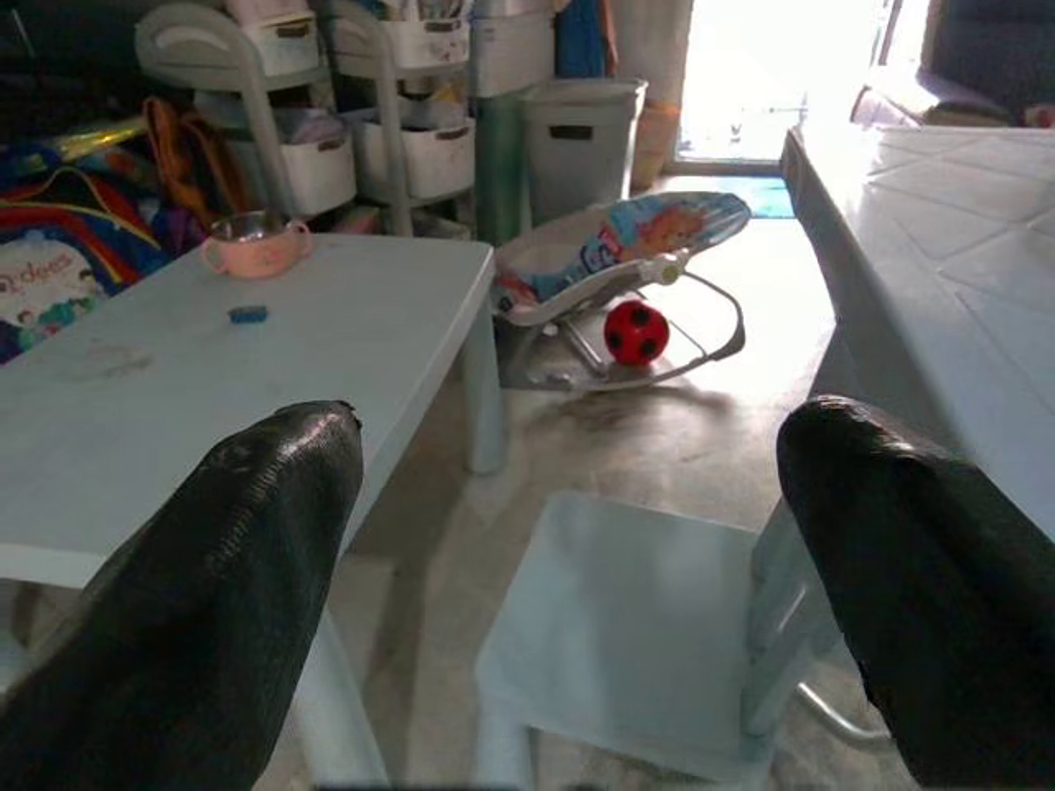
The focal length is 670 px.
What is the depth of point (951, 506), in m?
0.066
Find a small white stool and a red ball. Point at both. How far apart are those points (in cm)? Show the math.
Small white stool: at (637, 636), depth ~ 64.2 cm
Red ball: at (637, 335), depth ~ 143.2 cm
Offset in the image plane ~ 37.9 cm
Depth offset = 143.2 - 64.2 = 79.0 cm
Distance = sqrt(offset in the image plane**2 + depth offset**2) = sqrt(37.9**2 + 79.0**2) = 87.6 cm
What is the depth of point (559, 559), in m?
0.721
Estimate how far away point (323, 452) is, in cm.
8.6
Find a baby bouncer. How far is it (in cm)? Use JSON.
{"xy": [618, 272], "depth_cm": 134.3}
